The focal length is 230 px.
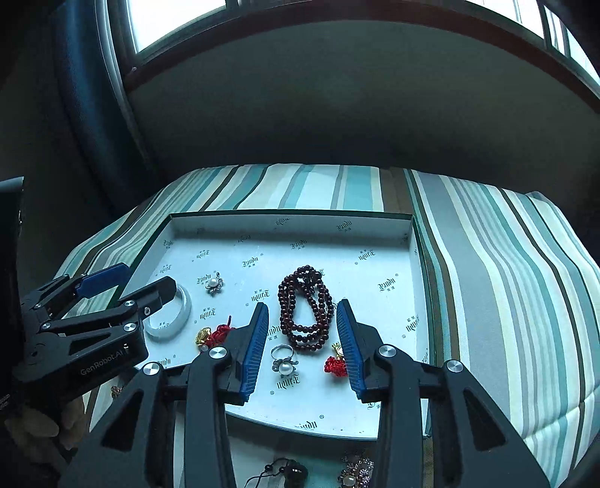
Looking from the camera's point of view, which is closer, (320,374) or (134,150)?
(320,374)

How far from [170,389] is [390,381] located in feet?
0.250

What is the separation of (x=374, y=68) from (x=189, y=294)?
0.620m

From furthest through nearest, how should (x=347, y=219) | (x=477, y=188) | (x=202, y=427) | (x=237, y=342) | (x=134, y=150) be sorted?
(x=134, y=150) → (x=477, y=188) → (x=347, y=219) → (x=237, y=342) → (x=202, y=427)

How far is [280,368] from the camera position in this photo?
0.533 ft

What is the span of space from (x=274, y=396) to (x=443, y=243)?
25.8cm

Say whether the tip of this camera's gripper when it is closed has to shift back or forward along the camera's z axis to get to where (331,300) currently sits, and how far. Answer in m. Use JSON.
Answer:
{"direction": "forward", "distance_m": 0.075}

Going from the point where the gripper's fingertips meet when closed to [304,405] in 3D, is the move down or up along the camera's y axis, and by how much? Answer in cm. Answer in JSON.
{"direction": "down", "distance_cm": 8.3}

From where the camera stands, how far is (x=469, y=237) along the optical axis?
25.8 centimetres

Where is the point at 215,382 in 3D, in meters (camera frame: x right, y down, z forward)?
(-0.029, 0.043, 0.063)

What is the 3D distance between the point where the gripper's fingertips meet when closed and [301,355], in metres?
0.072

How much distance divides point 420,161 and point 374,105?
216mm

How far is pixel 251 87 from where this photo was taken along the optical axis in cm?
51.9

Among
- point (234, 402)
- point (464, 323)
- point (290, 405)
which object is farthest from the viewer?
point (464, 323)

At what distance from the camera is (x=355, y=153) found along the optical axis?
61.8 centimetres

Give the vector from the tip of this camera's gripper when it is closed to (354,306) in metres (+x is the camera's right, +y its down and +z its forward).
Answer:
(0.046, 0.014, 0.075)

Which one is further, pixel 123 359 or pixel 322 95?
pixel 322 95

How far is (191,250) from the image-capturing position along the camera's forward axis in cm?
28.7

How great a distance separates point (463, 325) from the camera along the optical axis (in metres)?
0.170

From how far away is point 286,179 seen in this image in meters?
0.383

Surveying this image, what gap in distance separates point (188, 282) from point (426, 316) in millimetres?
254

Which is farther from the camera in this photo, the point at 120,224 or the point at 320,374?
the point at 120,224

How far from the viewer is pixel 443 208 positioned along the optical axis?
1.013 ft

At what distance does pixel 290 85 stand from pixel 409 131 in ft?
1.146

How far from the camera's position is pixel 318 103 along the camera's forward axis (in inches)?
20.77

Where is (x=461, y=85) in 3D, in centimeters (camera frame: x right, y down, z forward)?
(41.3, -43.3, 36.9)

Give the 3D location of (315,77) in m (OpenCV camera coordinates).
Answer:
(0.032, -0.453, 0.472)
